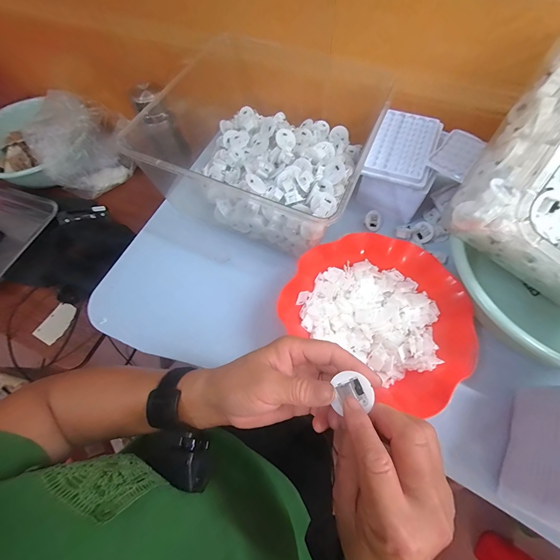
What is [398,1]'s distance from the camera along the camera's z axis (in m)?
0.376

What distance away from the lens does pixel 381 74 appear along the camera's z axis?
449 millimetres

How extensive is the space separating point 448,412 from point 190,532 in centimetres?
32.4

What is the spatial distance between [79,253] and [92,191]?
0.831ft

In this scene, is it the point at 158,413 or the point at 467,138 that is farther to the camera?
the point at 467,138

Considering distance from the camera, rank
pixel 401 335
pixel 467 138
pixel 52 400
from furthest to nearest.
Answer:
pixel 467 138 → pixel 401 335 → pixel 52 400

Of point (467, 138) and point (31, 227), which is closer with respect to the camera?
point (467, 138)

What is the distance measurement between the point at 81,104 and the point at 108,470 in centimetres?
77.5

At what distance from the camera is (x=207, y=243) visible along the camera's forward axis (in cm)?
45.7

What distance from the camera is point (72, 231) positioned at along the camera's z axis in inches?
21.69

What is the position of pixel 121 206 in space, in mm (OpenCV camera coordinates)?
(-415, -193, 735)

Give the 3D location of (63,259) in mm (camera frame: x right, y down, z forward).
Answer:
(-440, -42, 573)

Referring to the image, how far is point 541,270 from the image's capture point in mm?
282

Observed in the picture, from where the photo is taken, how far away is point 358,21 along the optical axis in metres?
0.406

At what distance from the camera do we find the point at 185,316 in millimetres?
434

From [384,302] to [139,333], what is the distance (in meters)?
0.354

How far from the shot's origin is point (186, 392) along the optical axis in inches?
9.94

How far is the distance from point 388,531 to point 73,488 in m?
0.213

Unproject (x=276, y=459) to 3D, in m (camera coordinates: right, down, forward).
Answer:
(-0.006, 0.312, 0.490)

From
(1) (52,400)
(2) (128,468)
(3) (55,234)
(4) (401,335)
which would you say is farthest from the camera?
(3) (55,234)

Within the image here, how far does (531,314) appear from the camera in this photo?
16.01 inches

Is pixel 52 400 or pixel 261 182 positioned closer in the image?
pixel 52 400

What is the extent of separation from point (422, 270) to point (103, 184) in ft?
2.584
